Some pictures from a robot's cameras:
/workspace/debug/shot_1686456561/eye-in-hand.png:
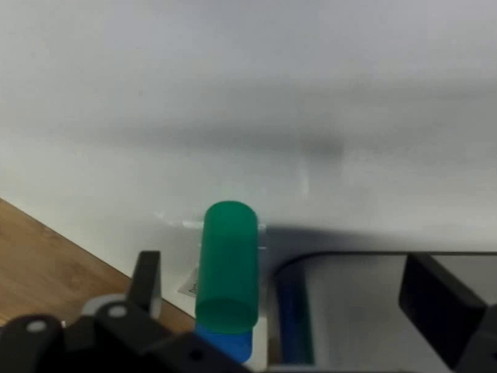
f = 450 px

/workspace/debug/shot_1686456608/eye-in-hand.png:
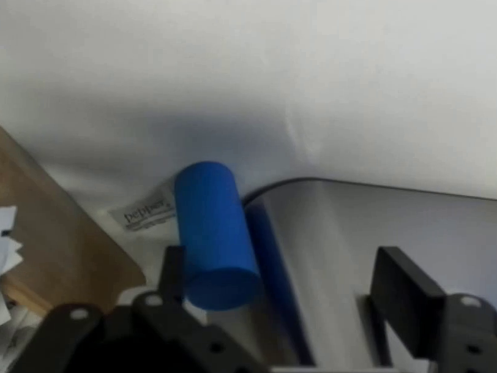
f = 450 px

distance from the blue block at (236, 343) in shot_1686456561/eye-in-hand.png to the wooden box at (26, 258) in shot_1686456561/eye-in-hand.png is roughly 11.9 cm
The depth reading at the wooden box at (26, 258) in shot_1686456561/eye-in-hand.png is 24.0 cm.
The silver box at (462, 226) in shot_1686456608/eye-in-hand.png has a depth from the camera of 21.9 cm.
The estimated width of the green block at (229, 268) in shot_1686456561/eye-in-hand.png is 2.8 cm.
